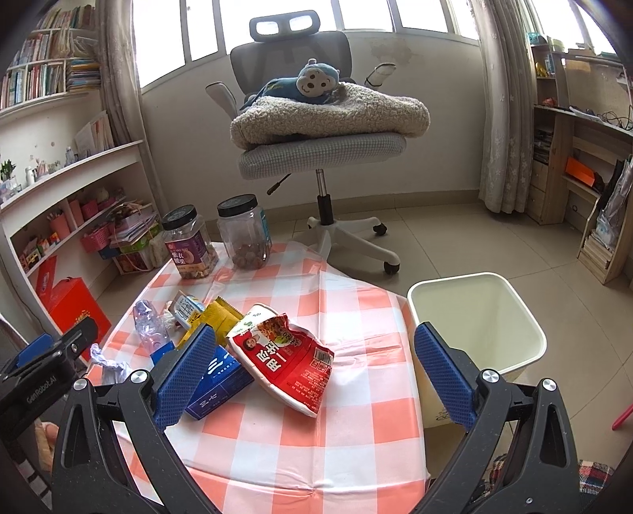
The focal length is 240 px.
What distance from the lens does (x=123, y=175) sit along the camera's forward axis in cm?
113.6

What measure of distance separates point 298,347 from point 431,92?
4.674 feet

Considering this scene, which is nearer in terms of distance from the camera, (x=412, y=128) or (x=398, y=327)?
(x=398, y=327)

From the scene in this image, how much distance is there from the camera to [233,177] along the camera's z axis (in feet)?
4.298

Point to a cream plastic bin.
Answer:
[530,339]

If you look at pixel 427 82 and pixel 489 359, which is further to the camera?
pixel 427 82

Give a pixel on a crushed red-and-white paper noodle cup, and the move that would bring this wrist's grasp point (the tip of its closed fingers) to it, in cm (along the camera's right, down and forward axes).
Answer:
(285,356), offset (-4.1, 8.9, 16.6)

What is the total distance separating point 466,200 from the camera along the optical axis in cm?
132.4

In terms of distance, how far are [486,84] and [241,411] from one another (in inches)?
62.98

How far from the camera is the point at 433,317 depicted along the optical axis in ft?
1.483

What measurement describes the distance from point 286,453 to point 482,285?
17.96 inches

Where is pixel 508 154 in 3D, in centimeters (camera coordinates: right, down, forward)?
(101.7, -55.0, 89.9)

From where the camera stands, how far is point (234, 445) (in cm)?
22.4

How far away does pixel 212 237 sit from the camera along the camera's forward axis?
1.447m

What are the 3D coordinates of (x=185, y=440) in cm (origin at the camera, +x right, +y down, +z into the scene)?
(-17.6, 24.5, 22.4)

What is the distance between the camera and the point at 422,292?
42.8cm

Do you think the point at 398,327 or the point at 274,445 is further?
the point at 398,327

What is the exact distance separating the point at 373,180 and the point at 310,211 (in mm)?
409

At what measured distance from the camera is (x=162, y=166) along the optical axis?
4.047 feet
